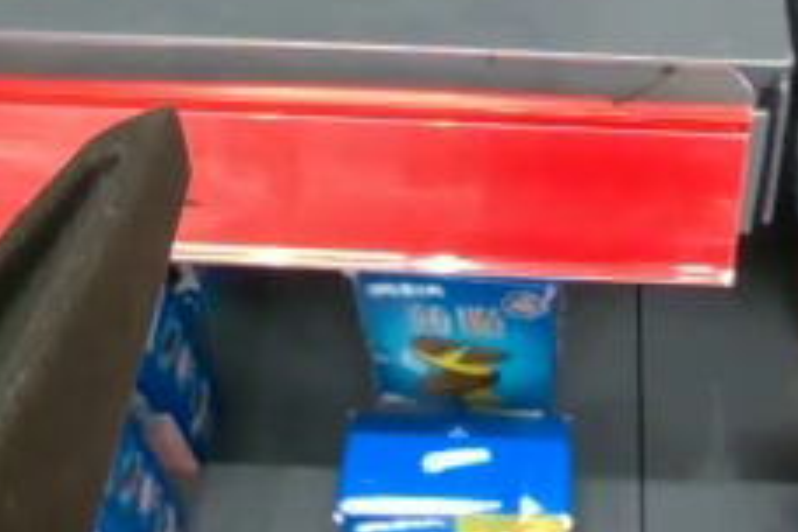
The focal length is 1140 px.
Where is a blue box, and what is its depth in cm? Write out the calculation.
Pixel: (453, 481)
Edge pixels: (337, 514), (571, 519)
Apparent size = sqrt((571 - 337)^2 + (519 - 514)^2) = 234 px
Real size ≈ 9.7 cm
Distance from the camera = focal length * real size / apparent size = 1140 * 9.7 / 234 = 47.3 cm
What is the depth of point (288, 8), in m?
0.24
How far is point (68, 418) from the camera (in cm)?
9.1
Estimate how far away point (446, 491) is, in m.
0.47
